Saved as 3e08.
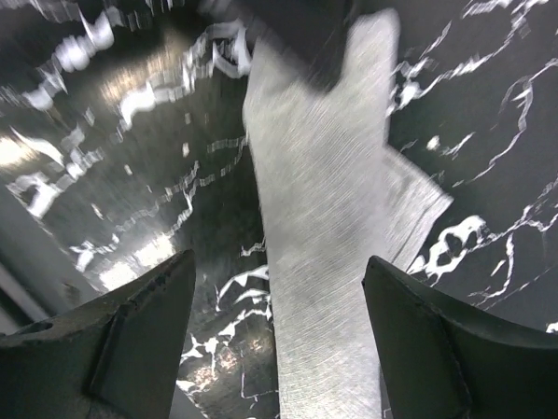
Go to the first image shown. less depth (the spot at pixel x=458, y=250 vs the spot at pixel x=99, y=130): The spot at pixel x=99, y=130.
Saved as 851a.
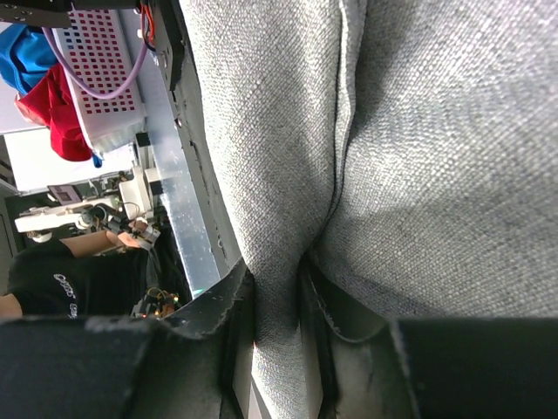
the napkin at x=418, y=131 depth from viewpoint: 8 cm.
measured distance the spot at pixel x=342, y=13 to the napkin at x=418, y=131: 4 cm.
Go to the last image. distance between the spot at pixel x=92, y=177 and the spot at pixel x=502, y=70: 283 cm.
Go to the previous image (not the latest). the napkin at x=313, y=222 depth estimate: 20 cm.
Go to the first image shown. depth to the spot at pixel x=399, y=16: 19 cm.
